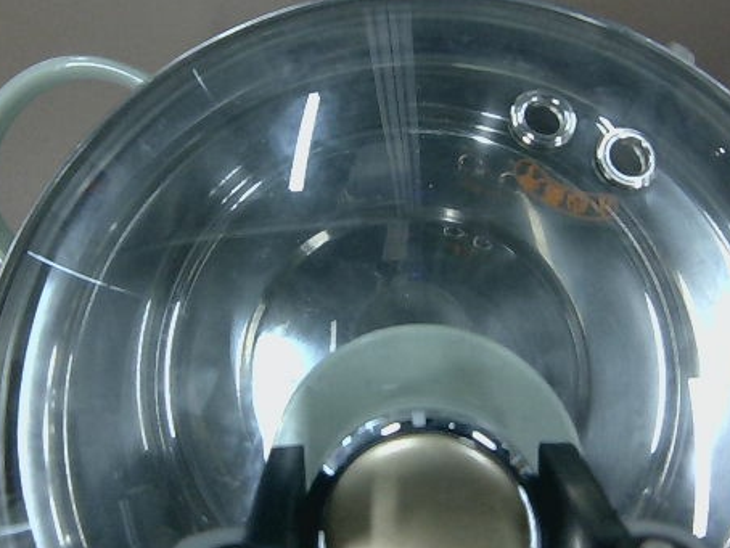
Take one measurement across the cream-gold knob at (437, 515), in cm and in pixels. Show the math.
Actual span ≈ 3.8 cm
Edges: (322, 515), (533, 515)
Span in pixels = 533 - 322 = 211 px
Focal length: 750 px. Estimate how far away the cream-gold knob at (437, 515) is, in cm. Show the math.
Distance from the camera = focal length * actual span / span in pixels = 750 * 3.8 / 211 = 13.5 cm
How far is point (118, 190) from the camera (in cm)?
20.7
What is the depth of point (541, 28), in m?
0.197
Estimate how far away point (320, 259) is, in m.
0.253
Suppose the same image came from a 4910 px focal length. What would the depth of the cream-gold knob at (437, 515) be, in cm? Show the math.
Distance from the camera = focal length * actual span / span in pixels = 4910 * 3.8 / 211 = 88.4 cm
